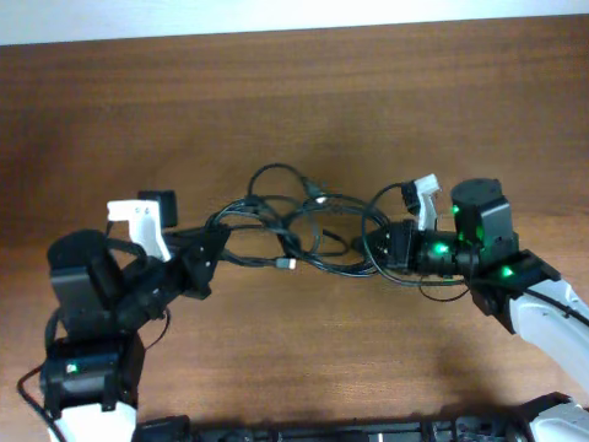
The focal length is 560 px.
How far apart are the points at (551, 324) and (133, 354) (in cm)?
40.7
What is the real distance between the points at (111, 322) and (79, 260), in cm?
6.9
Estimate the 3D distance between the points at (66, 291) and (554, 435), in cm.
53.9
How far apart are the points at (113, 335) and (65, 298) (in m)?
0.062
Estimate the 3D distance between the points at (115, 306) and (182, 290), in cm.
8.2
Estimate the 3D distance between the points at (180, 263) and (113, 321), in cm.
9.9
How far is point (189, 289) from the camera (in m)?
0.638
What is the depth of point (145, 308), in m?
0.599
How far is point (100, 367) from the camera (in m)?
0.511
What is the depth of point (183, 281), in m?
0.637
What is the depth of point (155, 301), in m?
0.608
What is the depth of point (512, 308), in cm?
60.3
